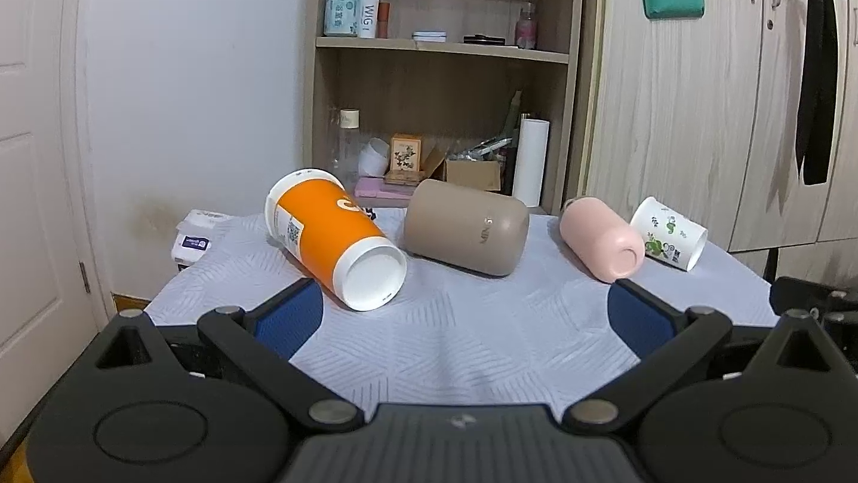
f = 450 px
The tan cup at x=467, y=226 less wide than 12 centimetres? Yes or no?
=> yes
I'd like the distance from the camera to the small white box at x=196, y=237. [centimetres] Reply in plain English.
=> Relative to the camera, the small white box at x=196, y=237 sits at a depth of 86.5 centimetres.
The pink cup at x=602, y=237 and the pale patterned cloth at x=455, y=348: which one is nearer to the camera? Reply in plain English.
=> In this photo, of the pink cup at x=602, y=237 and the pale patterned cloth at x=455, y=348, the one closer to the camera is the pale patterned cloth.
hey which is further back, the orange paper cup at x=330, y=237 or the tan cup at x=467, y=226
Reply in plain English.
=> Of the orange paper cup at x=330, y=237 and the tan cup at x=467, y=226, the camera is farther from the tan cup.
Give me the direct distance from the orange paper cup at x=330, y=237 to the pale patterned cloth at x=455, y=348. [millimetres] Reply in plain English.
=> In the real scene, the orange paper cup at x=330, y=237 and the pale patterned cloth at x=455, y=348 are separated by 127 millimetres, point to point.
